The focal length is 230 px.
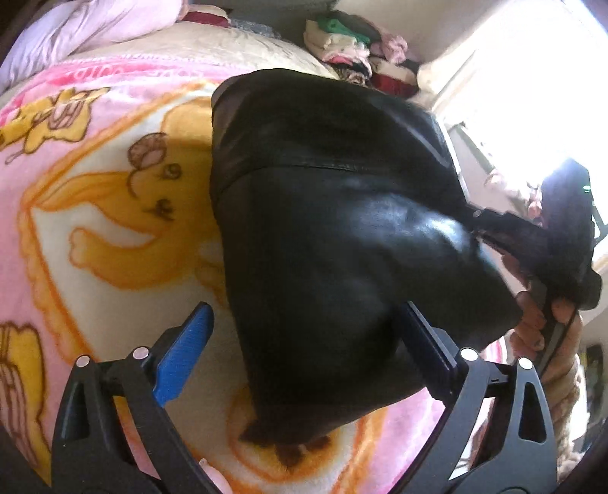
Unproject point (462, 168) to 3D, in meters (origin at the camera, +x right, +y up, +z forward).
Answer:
(1.183, 0.549, 1.391)

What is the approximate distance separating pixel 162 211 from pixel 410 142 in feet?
0.719

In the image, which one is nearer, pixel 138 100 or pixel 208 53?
pixel 138 100

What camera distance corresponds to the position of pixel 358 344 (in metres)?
0.102

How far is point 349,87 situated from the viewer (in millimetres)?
167

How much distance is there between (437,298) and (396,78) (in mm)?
1790

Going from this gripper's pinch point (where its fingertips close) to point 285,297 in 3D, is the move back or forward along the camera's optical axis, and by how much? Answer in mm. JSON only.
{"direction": "back", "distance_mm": 24}

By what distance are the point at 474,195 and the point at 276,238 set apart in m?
1.747

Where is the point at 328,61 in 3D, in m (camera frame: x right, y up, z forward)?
(0.159, 1.156, 1.170)

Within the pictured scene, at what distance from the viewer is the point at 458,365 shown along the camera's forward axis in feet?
0.204

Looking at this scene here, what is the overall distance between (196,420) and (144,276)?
0.110 metres

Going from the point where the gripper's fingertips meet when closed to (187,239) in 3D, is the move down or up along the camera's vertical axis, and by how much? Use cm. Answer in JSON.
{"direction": "up", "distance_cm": 3.7}

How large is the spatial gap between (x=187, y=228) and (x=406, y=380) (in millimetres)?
199

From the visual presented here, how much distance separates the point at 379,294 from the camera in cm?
11.6

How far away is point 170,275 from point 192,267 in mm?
20

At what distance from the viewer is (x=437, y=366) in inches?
2.72

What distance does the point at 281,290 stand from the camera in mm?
108

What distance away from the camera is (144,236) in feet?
0.528

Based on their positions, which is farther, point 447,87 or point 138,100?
point 447,87

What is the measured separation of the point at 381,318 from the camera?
0.363 feet

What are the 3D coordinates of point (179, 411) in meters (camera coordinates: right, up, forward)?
(-0.080, -0.110, 0.107)

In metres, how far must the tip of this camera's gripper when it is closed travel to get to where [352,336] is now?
0.038

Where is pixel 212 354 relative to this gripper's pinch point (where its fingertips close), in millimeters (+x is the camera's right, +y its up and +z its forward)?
(-64, -44, 11)

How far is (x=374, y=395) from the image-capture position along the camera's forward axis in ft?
0.324

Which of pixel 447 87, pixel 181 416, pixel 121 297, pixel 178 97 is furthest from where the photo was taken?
pixel 447 87

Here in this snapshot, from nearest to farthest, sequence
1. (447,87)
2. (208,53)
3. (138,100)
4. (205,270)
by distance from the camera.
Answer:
(205,270) < (138,100) < (208,53) < (447,87)

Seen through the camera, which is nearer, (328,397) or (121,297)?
(328,397)
